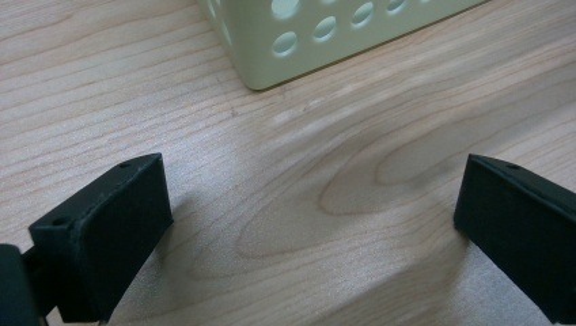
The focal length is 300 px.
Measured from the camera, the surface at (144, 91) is 11.8 cm away.
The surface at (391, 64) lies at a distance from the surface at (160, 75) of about 9.7 cm.
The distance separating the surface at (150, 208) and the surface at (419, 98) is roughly 10.5 cm.
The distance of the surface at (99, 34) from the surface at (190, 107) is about 5.9 cm.
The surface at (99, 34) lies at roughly 12.9 cm from the camera.
